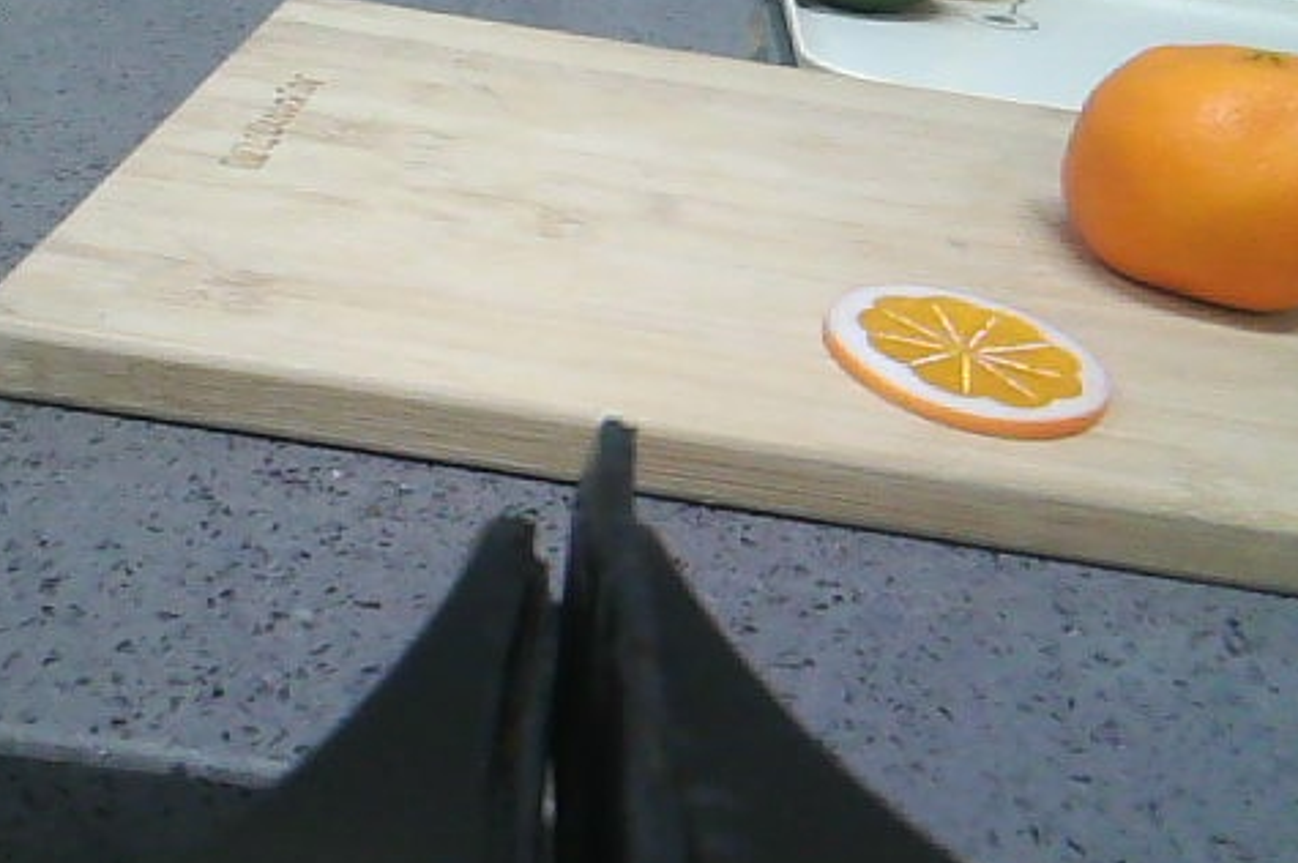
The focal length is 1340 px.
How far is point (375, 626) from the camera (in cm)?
21.3
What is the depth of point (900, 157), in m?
0.393
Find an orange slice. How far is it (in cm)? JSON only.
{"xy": [971, 361], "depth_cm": 27.7}
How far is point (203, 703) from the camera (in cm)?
19.4
